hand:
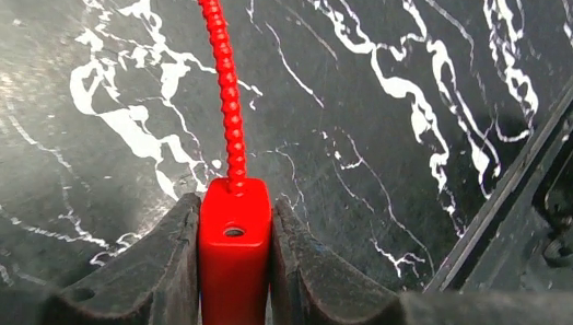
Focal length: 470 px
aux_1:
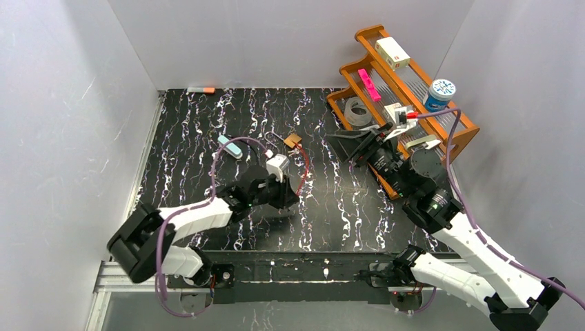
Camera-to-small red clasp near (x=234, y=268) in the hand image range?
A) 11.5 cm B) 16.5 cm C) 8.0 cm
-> A) 11.5 cm
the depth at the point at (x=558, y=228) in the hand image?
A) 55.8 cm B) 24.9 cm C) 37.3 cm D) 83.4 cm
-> C) 37.3 cm
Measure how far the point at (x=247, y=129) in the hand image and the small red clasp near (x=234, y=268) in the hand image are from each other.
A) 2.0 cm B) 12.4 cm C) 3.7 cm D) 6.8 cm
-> B) 12.4 cm
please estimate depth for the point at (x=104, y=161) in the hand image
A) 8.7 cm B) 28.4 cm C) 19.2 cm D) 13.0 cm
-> C) 19.2 cm
